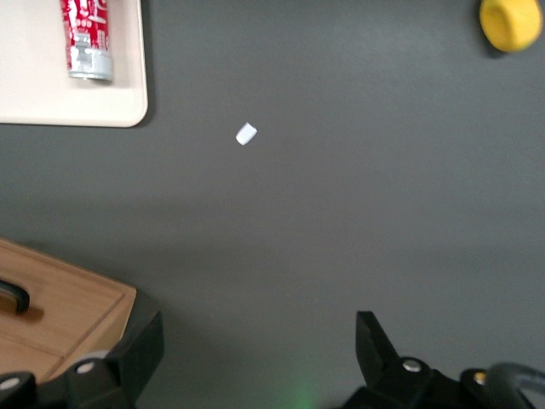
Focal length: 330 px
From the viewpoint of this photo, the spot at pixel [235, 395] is 23.6 inches away.
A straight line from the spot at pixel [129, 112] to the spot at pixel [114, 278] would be 10.6 inches long.
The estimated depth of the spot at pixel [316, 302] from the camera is 21.7 inches.
